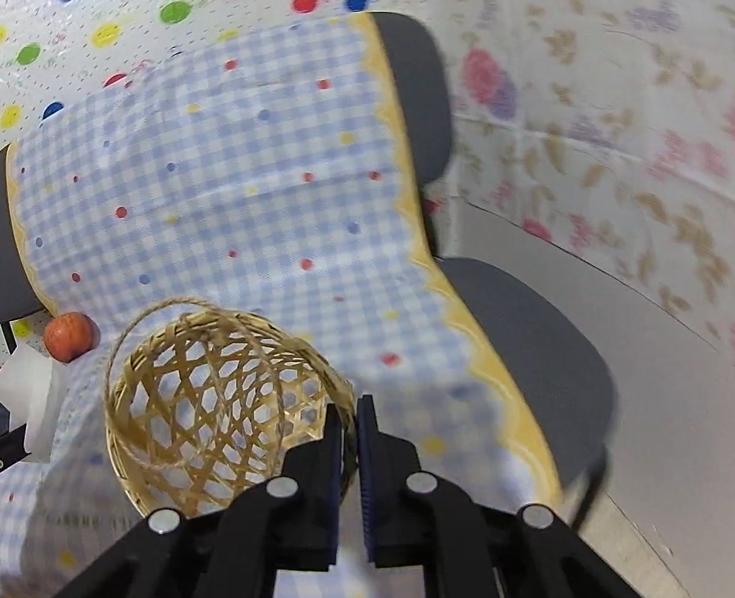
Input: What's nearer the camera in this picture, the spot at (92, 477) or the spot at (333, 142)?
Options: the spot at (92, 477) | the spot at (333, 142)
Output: the spot at (92, 477)
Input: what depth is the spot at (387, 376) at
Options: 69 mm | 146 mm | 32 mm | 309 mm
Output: 309 mm
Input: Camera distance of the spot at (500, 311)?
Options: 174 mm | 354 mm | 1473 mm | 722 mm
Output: 354 mm
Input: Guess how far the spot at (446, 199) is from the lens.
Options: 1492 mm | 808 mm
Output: 808 mm
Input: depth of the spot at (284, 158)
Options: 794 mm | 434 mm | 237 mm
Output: 434 mm
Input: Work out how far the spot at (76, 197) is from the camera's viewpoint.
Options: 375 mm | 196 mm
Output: 375 mm
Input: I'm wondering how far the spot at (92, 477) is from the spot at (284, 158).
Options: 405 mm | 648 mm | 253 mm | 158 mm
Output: 405 mm
